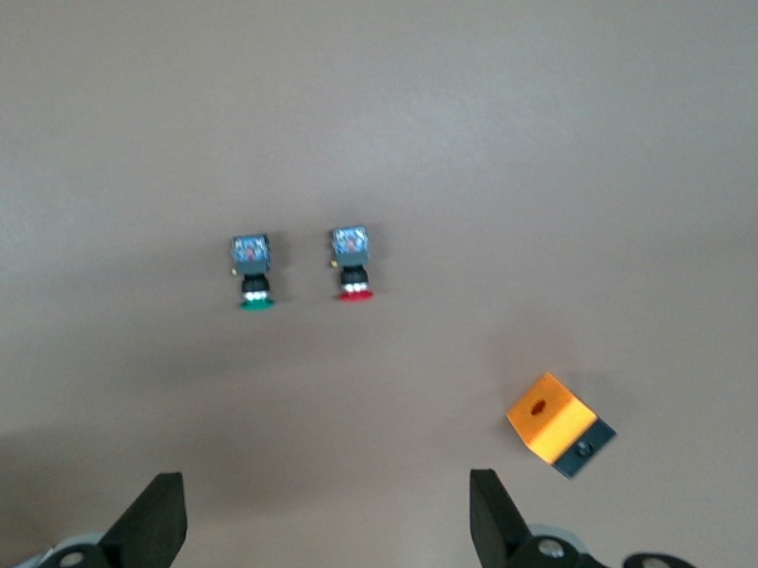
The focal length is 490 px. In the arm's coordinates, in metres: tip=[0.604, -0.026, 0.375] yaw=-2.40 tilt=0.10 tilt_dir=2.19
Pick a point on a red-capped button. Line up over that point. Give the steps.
Red-capped button: pixel (353, 260)
Spot straight below the gripper: (349, 287)
Error right in the image ≈ 0.004 m
Error up in the image ≈ 0.028 m
Image right, in the arm's axes = (cos(yaw), sin(yaw)) = (cos(-2.40), sin(-2.40)) = (-0.737, -0.675)
Image up, in the arm's axes = (-sin(yaw), cos(yaw)) = (0.675, -0.737)
Move = error right × image right + error up × image up = 0.004 × (-0.737, -0.675) + 0.028 × (0.675, -0.737) = (0.016, -0.023) m
New position = tip + move = (0.604, -0.026) + (0.016, -0.023) = (0.620, -0.049) m
Length of the move = √(0.016² + (-0.023)²) = 0.028 m
Lined up to begin with (within 0.02 m)? 0.028 ≥ 0.02, so no
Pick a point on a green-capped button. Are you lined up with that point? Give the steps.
Green-capped button: pixel (252, 267)
Spot straight below the gripper: (349, 287)
Error right in the image ≈ -0.099 m
Error up in the image ≈ 0.022 m
Image right, in the arm's axes = (cos(yaw), sin(yaw)) = (cos(-2.40), sin(-2.40)) = (-0.737, -0.675)
Image up, in the arm's axes = (-sin(yaw), cos(yaw)) = (0.675, -0.737)
Move = error right × image right + error up × image up = -0.099 × (-0.737, -0.675) + 0.022 × (0.675, -0.737) = (0.088, 0.051) m
New position = tip + move = (0.604, -0.026) + (0.088, 0.051) = (0.692, 0.025) m
Length of the move = √(0.088² + 0.051²) = 0.102 m
Lined up (within 0.02 m)? 0.102 ≥ 0.02, so no
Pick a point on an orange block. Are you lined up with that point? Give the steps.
Orange block: pixel (557, 424)
Spot straight below the gripper: (349, 287)
Error right in the image ≈ 0.211 m
Error up in the image ≈ -0.138 m
Image right, in the arm's axes = (cos(yaw), sin(yaw)) = (cos(-2.40), sin(-2.40)) = (-0.737, -0.675)
Image up, in the arm's axes = (-sin(yaw), cos(yaw)) = (0.675, -0.737)
Move = error right × image right + error up × image up = 0.211 × (-0.737, -0.675) + (-0.138) × (0.675, -0.737) = (-0.249, -0.041) m
New position = tip + move = (0.604, -0.026) + (-0.249, -0.041) = (0.355, -0.067) m
Length of the move = √((-0.249)² + (-0.041)²) = 0.252 m
Lined up (within 0.02 m)? 0.252 ≥ 0.02, so no
